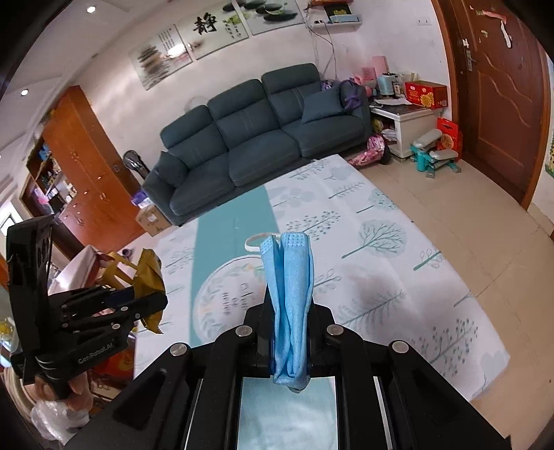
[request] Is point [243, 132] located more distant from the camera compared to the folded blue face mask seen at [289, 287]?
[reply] yep
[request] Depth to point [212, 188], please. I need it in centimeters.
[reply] I'd estimate 160.9 centimeters.
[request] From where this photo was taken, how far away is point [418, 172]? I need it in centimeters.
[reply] Estimated at 142.8 centimeters.
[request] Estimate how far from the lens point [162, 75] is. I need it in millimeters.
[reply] Depth: 1492 millimeters.
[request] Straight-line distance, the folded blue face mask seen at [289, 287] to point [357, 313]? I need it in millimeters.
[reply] Around 236 millimeters, point to point.
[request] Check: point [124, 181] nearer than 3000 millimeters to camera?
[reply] yep
